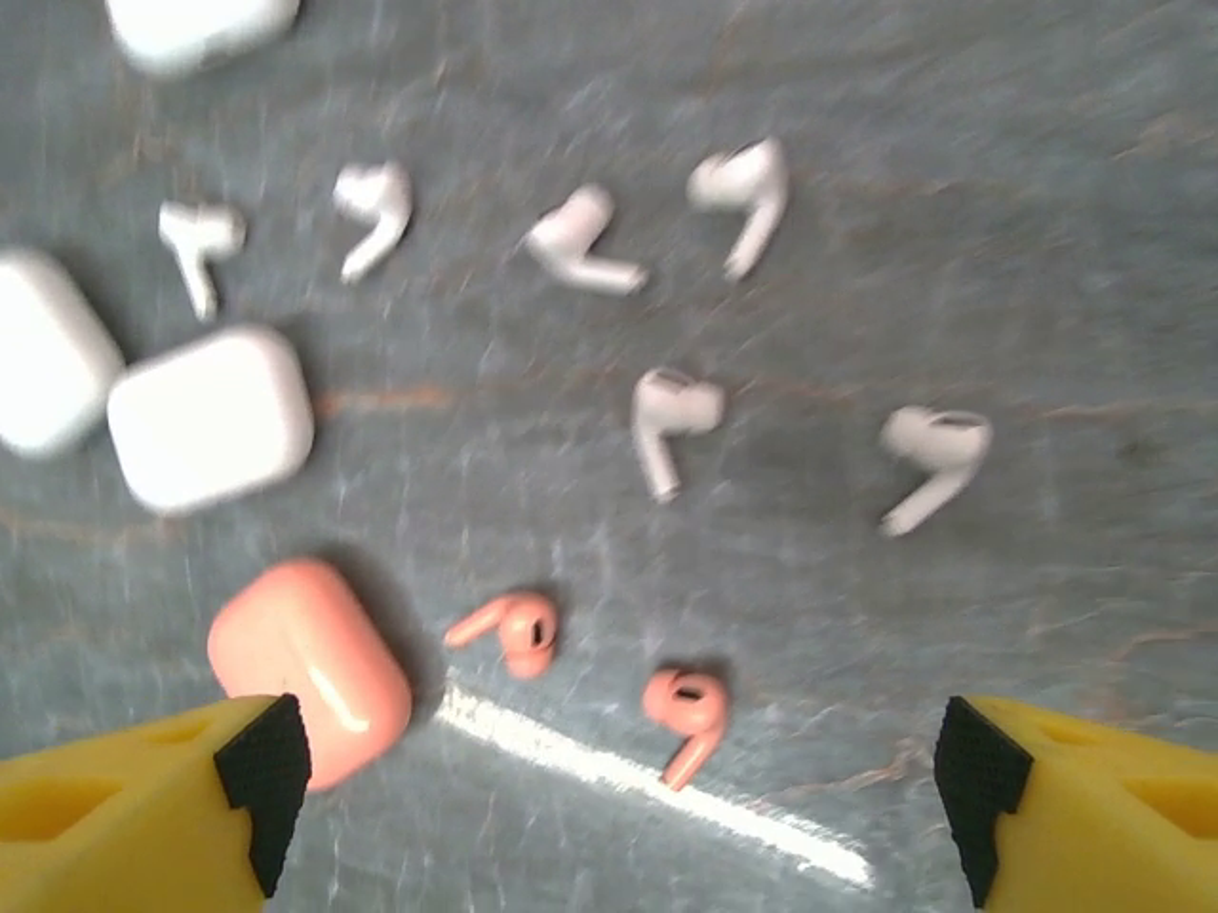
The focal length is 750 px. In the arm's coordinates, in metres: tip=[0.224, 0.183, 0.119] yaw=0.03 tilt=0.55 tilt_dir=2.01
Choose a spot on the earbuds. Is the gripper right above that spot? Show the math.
Earbuds: at (667, 423)
Spot straight below the gripper: (715, 602)
Gap right in the picture: about -0.011 m
Gap up in the picture: about 0.046 m
Picture right, in the arm's axes = (cos(yaw), sin(yaw)) = (cos(0.03), sin(0.03)) = (1.000, 0.030)
Picture up, in the arm's axes = (-sin(yaw), cos(yaw)) = (-0.030, 1.000)
Move = gap right * picture right + gap up * picture up = -0.011 * (1.000, 0.030) + 0.046 * (-0.030, 1.000) = (-0.012, 0.046) m
Target = tip + move = (0.224, 0.183) + (-0.012, 0.046) = (0.212, 0.229) m
Distance to move = sqrt((-0.012)^2 + 0.046^2) = 0.048 m
Lined up (within 0.02 m)? 0.048 >= 0.02, so no
